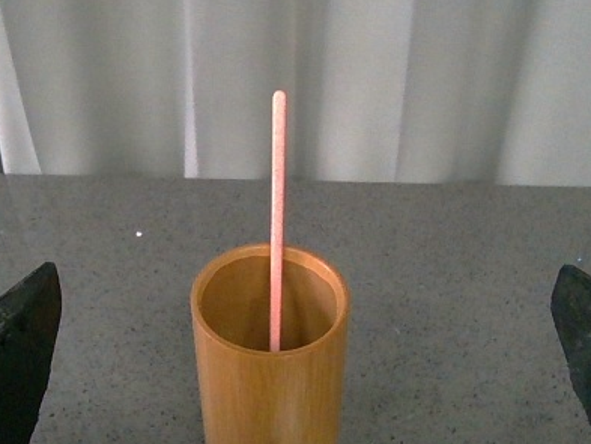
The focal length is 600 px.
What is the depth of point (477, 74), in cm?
59.8
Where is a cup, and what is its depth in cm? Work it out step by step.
Location: (269, 402)
Opposite edges: (197, 371), (342, 371)
Size in pixels = 342 − 197 = 145 px
True size ≈ 7.5 cm
Distance = focal length × true size / size in pixels = 600 × 7.5 / 145 = 31.0 cm
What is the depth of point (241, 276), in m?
0.35
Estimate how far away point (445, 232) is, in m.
0.57
